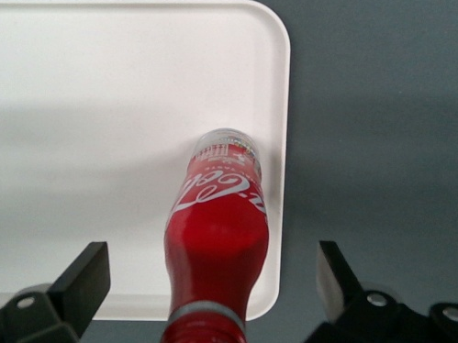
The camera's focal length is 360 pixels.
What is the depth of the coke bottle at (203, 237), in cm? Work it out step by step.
True span ≈ 4.6 cm
Opposite edges: (164, 236), (268, 241)
Span in the image = sqrt((268 - 164)^2 + (241 - 236)^2) = 104 px
Depth = focal length * true span / span in the image = 360 * 4.6 / 104 = 15.9 cm
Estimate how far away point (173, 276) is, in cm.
13.9
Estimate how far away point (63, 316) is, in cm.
10.5
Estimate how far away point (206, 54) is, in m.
0.261
